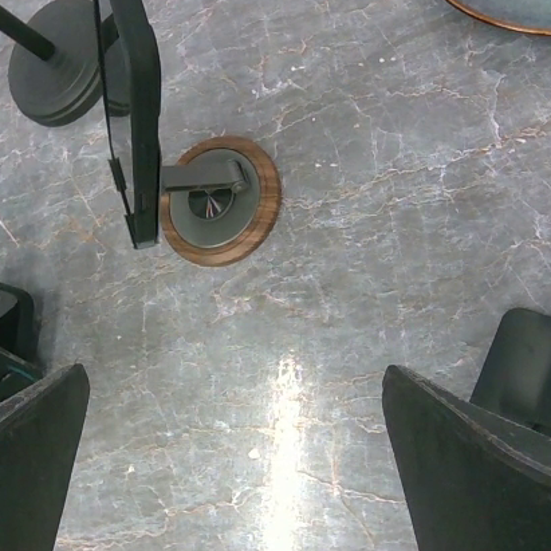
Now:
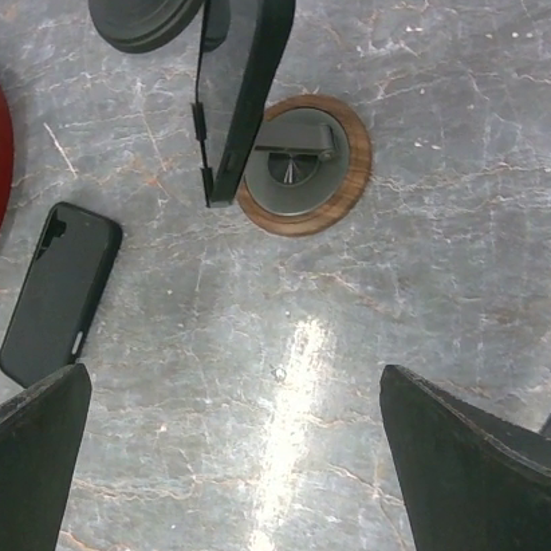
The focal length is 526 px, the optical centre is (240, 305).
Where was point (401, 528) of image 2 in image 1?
[365, 520]
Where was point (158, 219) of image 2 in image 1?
[99, 271]
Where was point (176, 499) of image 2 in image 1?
[152, 536]
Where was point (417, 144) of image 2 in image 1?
[317, 164]
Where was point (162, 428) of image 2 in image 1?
[130, 469]
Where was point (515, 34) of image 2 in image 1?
[381, 59]
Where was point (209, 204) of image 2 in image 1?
[137, 247]
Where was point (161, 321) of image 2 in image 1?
[115, 366]
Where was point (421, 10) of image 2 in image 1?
[301, 51]
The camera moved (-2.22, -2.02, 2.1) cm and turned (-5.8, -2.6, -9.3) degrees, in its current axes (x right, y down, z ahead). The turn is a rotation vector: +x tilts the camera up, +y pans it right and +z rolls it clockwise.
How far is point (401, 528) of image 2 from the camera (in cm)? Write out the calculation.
In image 1: (365, 520)
Lens distortion: small
Without the rotation = (365, 520) rotated by (5.8, 2.6, 9.3) degrees = (354, 481)
Shift in x = 354 - 401 = -47 px
Pixels from centre = 354 - 240 = 114 px
Depth = (focal length * move right - pixels from centre * move ahead) / shift = (526 * (-2.22) - 114 * 2.1) / (-47) = (-1167.72 - 239.4) / (-47) = -1407.12 / (-47) = 29.9 cm
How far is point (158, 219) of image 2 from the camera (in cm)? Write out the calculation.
In image 1: (99, 271)
Lens distortion: small
Without the rotation = (99, 271) rotated by (5.8, 2.6, 9.3) degrees = (134, 197)
Shift in x = 134 - 158 = -24 px
Pixels from centre = 134 - 240 = -106 px
Depth = (focal length * move right - pixels from centre * move ahead) / shift = (526 * (-2.22) - (-106) * 2.1) / (-24) = (-1167.72 - (-222.6)) / (-24) = -945.12 / (-24) = 39.4 cm
